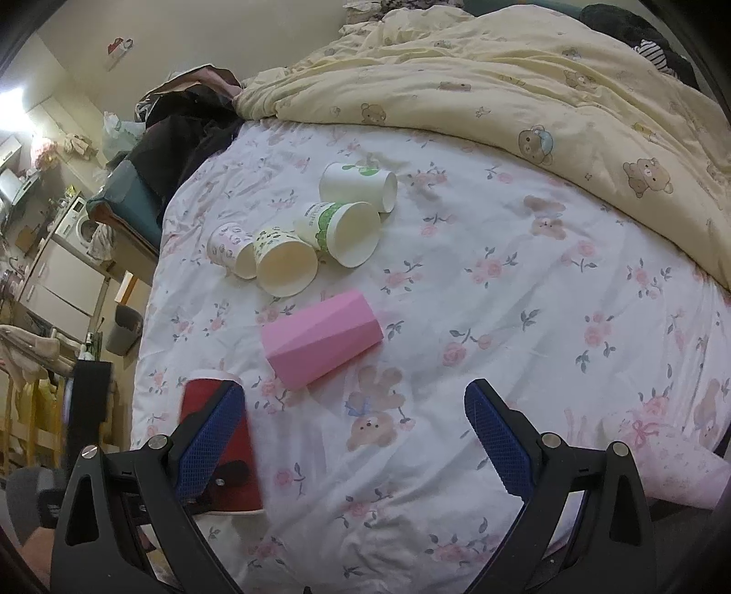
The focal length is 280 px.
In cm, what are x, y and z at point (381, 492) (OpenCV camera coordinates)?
(2.2, 14.8, 18.4)

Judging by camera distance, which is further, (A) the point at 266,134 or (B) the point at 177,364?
(A) the point at 266,134

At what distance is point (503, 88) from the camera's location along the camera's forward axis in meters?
0.29

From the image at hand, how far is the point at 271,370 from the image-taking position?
28.8cm

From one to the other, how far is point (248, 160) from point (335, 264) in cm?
42.7

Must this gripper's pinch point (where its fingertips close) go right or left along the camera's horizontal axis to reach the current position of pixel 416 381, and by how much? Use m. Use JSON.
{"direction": "right", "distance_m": 0.053}

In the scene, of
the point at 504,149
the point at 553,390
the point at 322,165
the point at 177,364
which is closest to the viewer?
the point at 553,390

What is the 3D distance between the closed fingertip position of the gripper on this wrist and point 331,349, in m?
0.10

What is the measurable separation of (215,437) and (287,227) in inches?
13.83

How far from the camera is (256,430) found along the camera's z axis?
0.26 meters

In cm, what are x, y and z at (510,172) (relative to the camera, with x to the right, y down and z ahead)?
(19.4, -16.2, 28.2)

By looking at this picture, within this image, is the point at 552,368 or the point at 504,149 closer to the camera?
the point at 552,368

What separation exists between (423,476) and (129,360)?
5.554 ft

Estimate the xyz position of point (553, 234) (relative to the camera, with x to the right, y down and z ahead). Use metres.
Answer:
(0.205, -0.072, 0.230)

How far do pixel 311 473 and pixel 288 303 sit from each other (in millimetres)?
188

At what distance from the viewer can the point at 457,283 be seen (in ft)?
0.84

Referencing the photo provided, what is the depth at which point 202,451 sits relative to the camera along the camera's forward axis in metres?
0.07

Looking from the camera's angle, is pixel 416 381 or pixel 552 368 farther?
pixel 416 381

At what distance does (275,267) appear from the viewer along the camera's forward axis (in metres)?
0.29

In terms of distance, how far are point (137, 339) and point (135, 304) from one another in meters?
0.36

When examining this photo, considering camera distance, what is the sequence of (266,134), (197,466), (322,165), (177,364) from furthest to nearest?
(266,134)
(322,165)
(177,364)
(197,466)

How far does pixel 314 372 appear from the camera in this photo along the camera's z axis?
23.1 centimetres

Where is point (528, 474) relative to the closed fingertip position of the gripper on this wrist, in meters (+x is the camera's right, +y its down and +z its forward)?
(0.048, 0.011, -0.073)

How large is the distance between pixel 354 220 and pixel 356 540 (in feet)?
0.98

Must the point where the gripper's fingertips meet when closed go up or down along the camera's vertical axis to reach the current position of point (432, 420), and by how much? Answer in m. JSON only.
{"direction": "down", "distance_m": 0.057}

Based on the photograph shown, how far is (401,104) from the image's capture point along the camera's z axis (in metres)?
0.36

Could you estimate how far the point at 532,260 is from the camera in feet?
0.76
